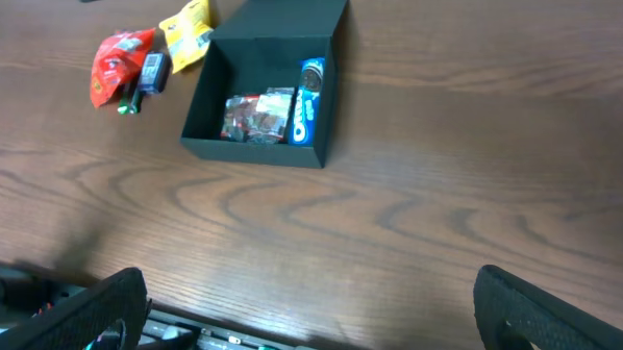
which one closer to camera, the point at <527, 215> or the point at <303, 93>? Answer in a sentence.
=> That would be the point at <527, 215>.
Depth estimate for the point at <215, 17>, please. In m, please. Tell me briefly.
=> Somewhere near 0.654 metres.
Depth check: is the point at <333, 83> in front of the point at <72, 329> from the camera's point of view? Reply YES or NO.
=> NO
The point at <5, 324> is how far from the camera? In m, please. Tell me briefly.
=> Maybe 0.431 metres.
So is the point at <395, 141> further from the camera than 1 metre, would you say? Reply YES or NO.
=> NO
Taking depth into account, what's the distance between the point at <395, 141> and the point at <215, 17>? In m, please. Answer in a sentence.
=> That's roughly 0.436 metres.
